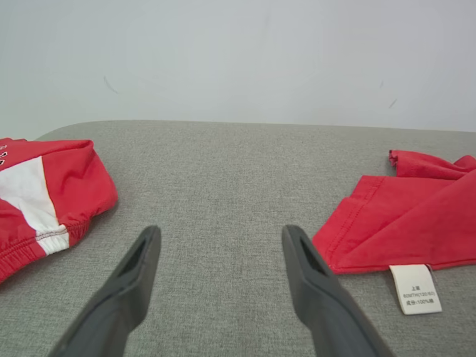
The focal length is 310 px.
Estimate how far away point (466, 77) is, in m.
0.56
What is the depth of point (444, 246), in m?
0.21
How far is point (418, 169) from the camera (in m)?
0.27
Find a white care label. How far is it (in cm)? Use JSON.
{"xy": [419, 302], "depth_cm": 18.4}
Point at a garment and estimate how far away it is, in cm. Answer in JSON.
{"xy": [10, 195], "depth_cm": 24.0}
